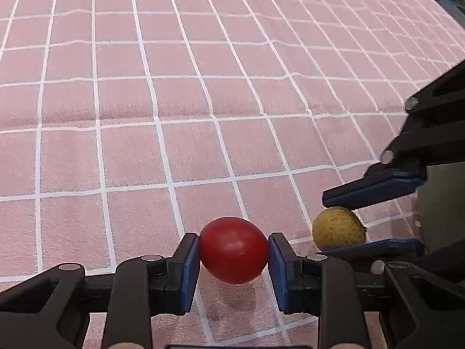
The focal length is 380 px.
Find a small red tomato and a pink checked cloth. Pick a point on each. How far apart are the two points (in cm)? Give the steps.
Small red tomato: at (231, 245), depth ≈ 15.3 cm
Pink checked cloth: at (35, 106), depth ≈ 22.5 cm
Gap across the image ≈ 15.0 cm
Depth gap = 22.5 - 15.3 = 7.2 cm
Total distance = √(gap across the image² + depth gap²) = √(15.0² + 7.2²) = 16.6 cm
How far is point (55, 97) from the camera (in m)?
0.234
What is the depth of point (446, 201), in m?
0.202
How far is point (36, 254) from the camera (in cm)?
17.0
